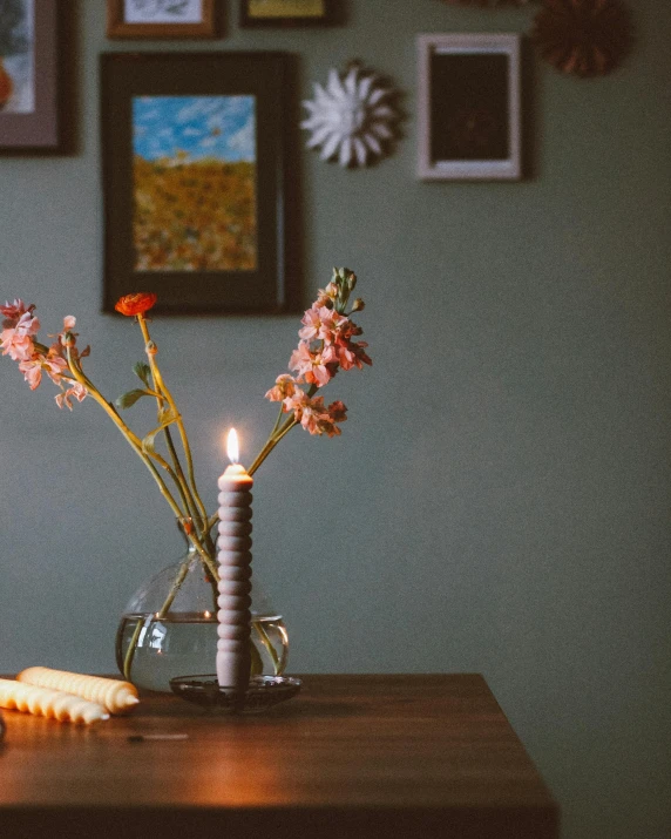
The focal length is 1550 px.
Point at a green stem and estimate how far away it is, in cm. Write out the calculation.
Position in the image: (177, 414)
Opposite edges: (140, 313), (205, 518)
Size in the image = √((205 − 140)² + (518 − 313)²) = 215 px
True size ≈ 20.2 cm
Distance from the camera = focal length × true size ÷ size in the image = 1550 × 20.2 ÷ 215 = 145.6 cm
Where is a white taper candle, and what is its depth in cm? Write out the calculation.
Position in the image: (234, 577)
Opposite edges: (234, 692), (236, 439)
Size in the image = √((236 − 234)² + (692 − 439)²) = 253 px
True size ≈ 21.9 cm
Distance from the camera = focal length × true size ÷ size in the image = 1550 × 21.9 ÷ 253 = 134.2 cm
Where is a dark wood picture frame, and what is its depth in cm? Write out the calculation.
Position in the image: (268, 176)
Opposite edges: (185, 54), (204, 312)
Size in the image = √((204 − 185)² + (312 − 54)²) = 259 px
True size ≈ 31.5 cm
Distance from the camera = focal length × true size ÷ size in the image = 1550 × 31.5 ÷ 259 = 188.5 cm
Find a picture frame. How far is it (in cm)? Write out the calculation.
Position in the image: (195, 178)
Opposite edges: (188, 52), (202, 312)
Size in the image = √((202 − 188)² + (312 − 52)²) = 260 px
True size ≈ 31.8 cm
Distance from the camera = focal length × true size ÷ size in the image = 1550 × 31.8 ÷ 260 = 189.6 cm
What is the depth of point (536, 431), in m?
1.88
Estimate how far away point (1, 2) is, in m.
1.90
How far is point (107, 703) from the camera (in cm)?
134.3
